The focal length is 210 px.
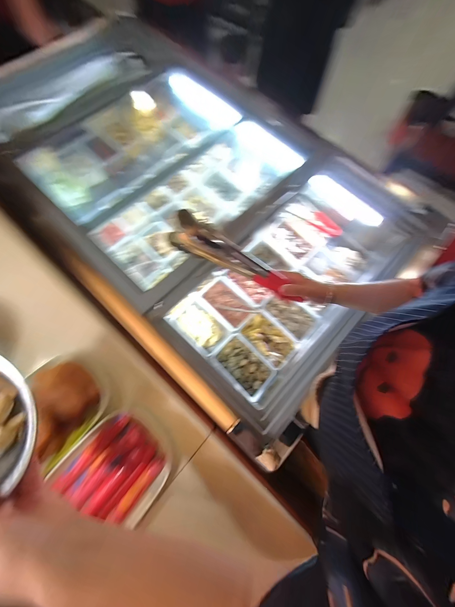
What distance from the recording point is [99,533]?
20.8 centimetres

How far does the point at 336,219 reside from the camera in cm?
80.6

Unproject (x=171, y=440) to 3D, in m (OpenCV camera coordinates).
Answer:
(-0.095, 0.233, 0.358)

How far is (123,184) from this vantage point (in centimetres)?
93.2

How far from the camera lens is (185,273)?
22.49 inches

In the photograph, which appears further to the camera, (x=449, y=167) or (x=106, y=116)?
(x=449, y=167)

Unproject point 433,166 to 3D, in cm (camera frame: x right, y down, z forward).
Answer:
(117.2, -77.7, 119.2)

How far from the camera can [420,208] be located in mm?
640

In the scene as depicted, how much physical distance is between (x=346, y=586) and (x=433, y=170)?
177.1cm

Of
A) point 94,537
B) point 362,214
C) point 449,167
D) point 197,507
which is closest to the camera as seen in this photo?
point 94,537

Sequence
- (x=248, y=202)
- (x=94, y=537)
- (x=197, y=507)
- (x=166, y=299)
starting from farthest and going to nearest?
1. (x=248, y=202)
2. (x=166, y=299)
3. (x=197, y=507)
4. (x=94, y=537)

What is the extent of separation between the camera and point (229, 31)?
1714 mm

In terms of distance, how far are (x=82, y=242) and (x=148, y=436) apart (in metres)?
0.533

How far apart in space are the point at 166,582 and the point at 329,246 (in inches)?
39.52

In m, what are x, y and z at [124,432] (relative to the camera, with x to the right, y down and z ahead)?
(-0.167, 0.210, 0.341)

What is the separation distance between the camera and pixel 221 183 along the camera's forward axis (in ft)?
3.180

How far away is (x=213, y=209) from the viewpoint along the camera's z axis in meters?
0.912

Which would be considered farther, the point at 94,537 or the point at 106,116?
the point at 106,116

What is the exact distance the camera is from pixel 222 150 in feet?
3.013

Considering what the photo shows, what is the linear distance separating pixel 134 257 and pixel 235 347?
515 millimetres

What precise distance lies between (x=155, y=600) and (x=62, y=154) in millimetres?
1289

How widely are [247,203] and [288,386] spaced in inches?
29.41

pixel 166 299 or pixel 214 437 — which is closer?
pixel 214 437
